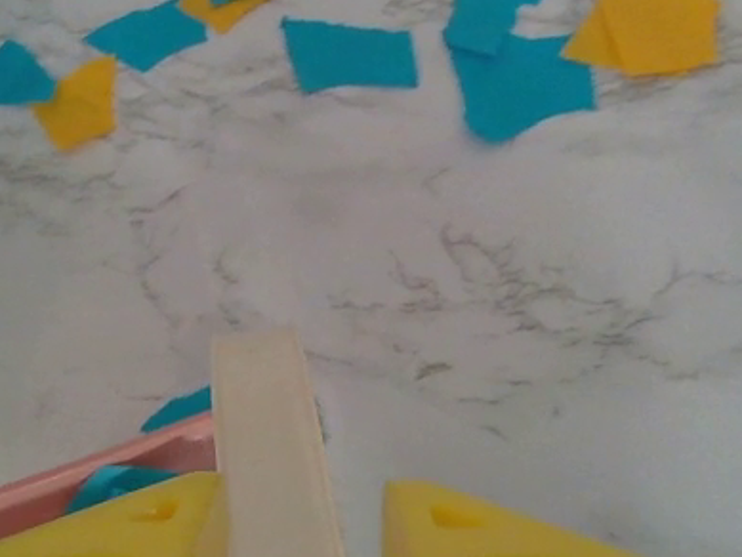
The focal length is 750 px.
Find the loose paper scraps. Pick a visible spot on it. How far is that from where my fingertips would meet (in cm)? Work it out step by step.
Where the fingertips would meet: at (305, 513), depth ~ 9.3 cm
Loose paper scraps: at (350, 56), depth ~ 38.1 cm
Ahead = object depth - fingertip depth = 38.1 - 9.3 = 28.8 cm
Right of the fingertips ~ 2.4 cm
Down from the fingertips ~ -12.1 cm
Distance = sqrt(ahead**2 + right**2 + down**2) = sqrt(28.8**2 + 2.4**2 + (-12.1)**2) = 31.3 cm
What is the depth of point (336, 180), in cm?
34.9
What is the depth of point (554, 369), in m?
0.29
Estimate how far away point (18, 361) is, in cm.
33.9
